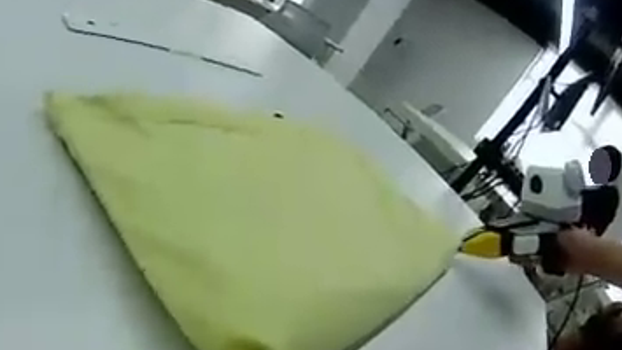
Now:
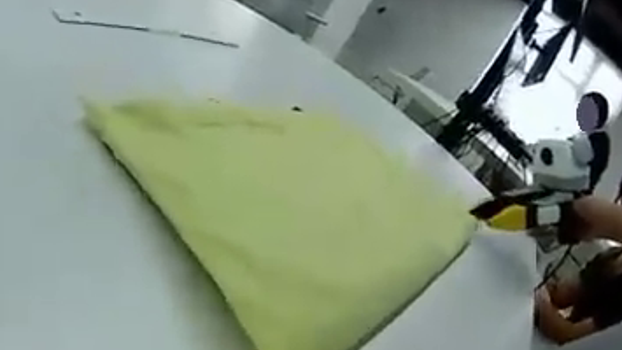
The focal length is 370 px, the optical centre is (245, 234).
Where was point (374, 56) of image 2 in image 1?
[388, 88]
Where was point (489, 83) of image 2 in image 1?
[509, 131]
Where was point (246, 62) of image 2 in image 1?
[269, 95]
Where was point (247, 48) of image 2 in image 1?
[271, 77]
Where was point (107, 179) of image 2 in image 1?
[101, 266]
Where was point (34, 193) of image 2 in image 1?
[4, 285]
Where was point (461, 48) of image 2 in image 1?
[474, 86]
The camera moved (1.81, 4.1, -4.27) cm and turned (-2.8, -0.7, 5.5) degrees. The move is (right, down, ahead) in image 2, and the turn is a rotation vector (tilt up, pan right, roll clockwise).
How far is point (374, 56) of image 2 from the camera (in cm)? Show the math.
Same point in image 1: (388, 88)
Lens distortion: too large to triangulate
Depth by eye ≈ 439.9 cm
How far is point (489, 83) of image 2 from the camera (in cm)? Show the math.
Same point in image 1: (509, 131)
Lens distortion: too large to triangulate
Depth by eye ≈ 81.4 cm
